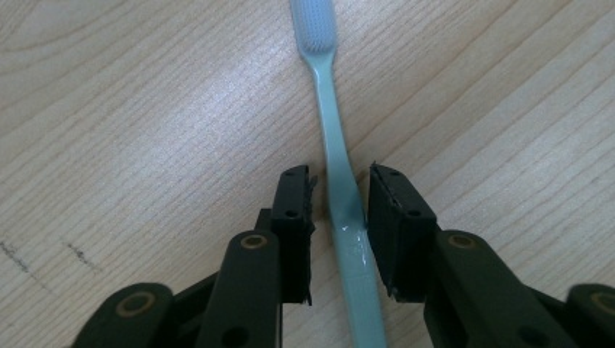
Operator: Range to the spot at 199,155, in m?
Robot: 0.110 m.
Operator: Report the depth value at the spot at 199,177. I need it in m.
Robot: 0.112 m.
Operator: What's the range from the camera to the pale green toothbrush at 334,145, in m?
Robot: 0.101 m.
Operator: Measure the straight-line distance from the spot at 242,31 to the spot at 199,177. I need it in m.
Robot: 0.052 m.
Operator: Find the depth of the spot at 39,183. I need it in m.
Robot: 0.113 m.
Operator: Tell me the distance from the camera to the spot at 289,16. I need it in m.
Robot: 0.100 m.
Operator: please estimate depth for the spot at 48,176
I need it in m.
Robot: 0.112 m.
